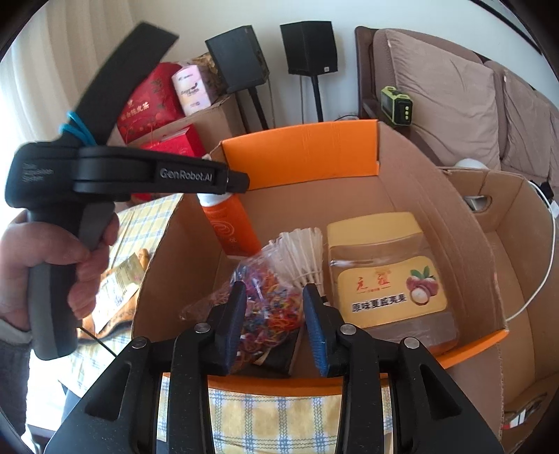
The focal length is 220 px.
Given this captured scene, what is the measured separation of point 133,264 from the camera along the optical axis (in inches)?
10.86

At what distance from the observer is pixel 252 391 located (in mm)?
79

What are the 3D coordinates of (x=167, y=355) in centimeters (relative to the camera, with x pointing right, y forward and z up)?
(-4.0, 6.4, -4.7)

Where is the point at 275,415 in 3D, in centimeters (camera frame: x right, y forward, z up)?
(0.2, 13.2, -15.3)

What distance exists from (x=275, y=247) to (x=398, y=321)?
0.371 feet

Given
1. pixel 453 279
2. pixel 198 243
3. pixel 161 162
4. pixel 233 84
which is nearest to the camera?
pixel 161 162

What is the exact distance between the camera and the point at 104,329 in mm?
208

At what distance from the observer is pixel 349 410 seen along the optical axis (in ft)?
0.131

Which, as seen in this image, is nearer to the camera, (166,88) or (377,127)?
(377,127)

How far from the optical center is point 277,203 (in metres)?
0.308

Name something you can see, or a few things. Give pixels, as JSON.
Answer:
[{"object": "orange bottle", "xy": [231, 224]}]

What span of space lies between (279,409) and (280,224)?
21.5 centimetres

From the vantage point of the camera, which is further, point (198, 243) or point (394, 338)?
point (198, 243)

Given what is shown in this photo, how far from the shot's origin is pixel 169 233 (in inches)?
7.10

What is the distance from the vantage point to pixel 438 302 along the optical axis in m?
0.109

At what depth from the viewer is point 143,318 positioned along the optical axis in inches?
4.99

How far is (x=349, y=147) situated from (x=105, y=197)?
0.985 ft

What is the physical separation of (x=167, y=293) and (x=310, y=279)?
0.401 ft
